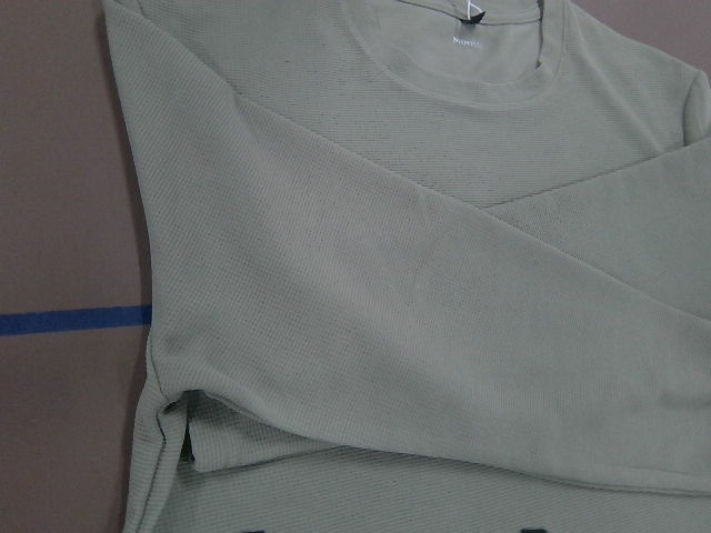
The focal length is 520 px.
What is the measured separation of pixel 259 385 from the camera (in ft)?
0.878

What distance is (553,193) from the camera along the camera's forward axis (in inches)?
14.83

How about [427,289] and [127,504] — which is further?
[427,289]

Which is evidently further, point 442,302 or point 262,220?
point 442,302

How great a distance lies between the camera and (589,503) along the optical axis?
1.045 ft

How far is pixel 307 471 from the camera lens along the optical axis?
26.8 centimetres

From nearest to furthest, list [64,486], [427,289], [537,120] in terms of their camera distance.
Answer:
[64,486] → [427,289] → [537,120]

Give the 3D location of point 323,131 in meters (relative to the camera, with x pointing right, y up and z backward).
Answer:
(-0.020, 0.087, -0.325)

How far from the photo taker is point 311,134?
32.1 cm

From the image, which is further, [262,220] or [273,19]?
[273,19]

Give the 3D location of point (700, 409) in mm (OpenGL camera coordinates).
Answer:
(246, -100, -368)

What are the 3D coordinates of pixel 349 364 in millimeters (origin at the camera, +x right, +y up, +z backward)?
(-4, -53, -288)

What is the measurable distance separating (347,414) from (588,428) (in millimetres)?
162

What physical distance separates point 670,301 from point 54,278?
1.332 ft

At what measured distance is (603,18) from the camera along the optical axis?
459 mm

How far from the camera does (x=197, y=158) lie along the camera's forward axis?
291mm

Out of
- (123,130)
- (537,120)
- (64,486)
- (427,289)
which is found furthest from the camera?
(537,120)

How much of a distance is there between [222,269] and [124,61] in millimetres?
131

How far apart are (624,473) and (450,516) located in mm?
126

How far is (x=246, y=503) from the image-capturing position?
0.253m

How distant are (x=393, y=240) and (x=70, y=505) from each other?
21.5 cm

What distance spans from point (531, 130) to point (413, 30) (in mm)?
114

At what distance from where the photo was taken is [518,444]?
0.309 metres
